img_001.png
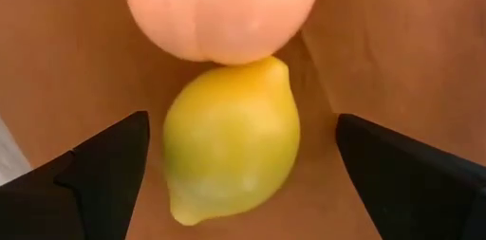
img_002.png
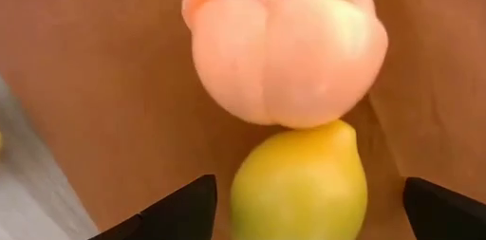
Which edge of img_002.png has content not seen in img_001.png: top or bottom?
top
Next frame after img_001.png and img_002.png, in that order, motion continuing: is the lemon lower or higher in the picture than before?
lower
